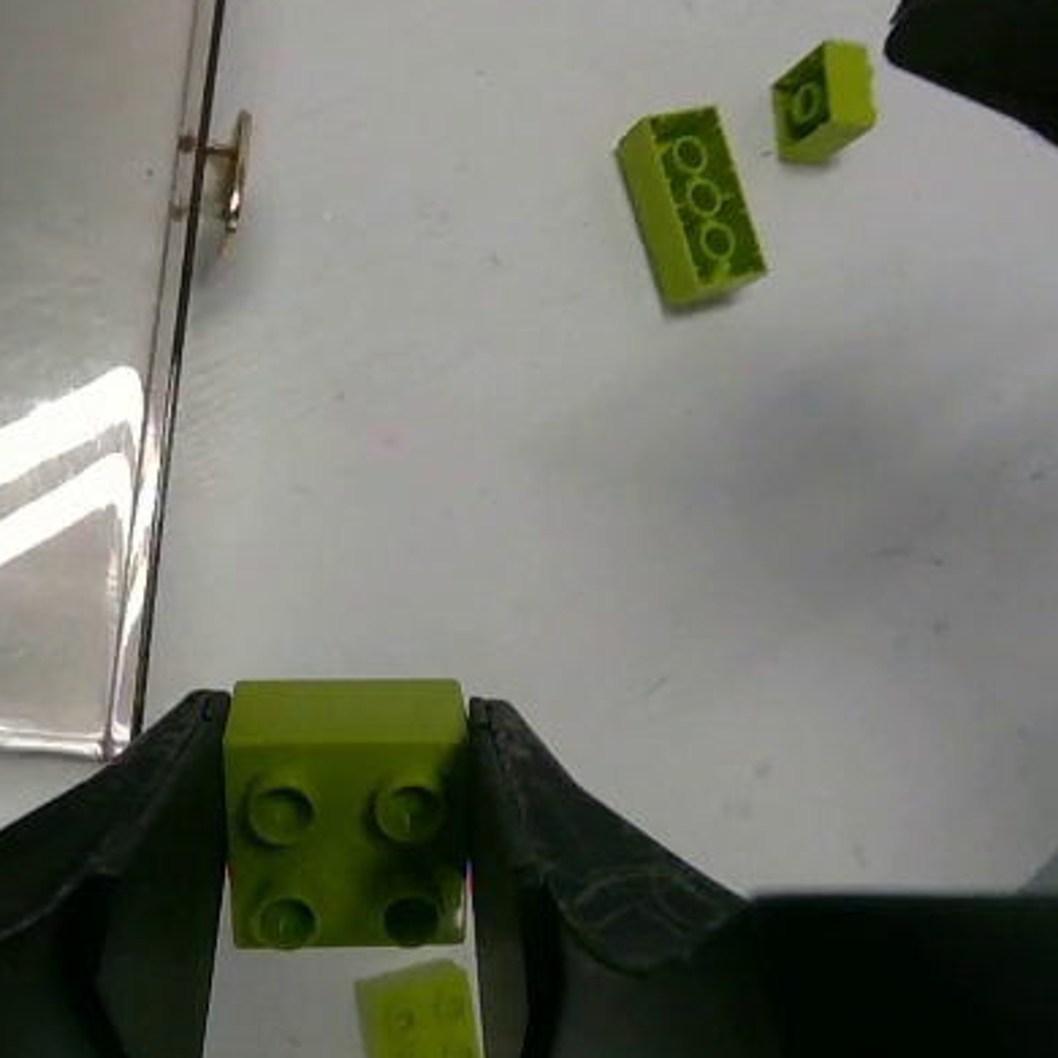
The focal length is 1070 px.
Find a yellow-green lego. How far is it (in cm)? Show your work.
Location: (345, 774)
Endpoints: (345, 682), (345, 945)
Apparent size = 945 - 682 = 263 px
Physical size ≈ 3.5 cm
Distance = focal length * physical size / apparent size = 1070 * 3.5 / 263 = 14.2 cm
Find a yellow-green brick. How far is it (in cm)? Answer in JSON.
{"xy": [419, 1013], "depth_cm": 32.2}
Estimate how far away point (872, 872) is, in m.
0.398
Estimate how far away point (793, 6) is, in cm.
42.2
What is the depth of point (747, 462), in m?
0.396
